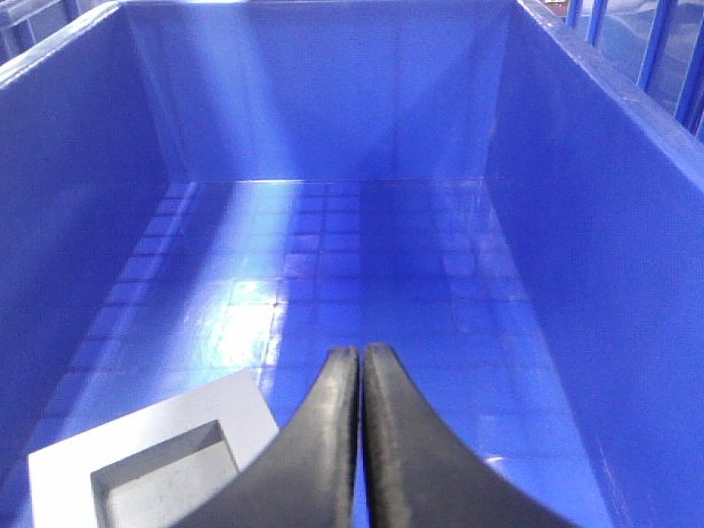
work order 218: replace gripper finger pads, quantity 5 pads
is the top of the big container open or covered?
open at the top
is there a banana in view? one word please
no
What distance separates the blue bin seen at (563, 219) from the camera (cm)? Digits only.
33.2
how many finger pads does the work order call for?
the work order calls for 5 pads.
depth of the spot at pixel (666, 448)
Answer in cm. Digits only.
22.7
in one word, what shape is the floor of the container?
rectangular
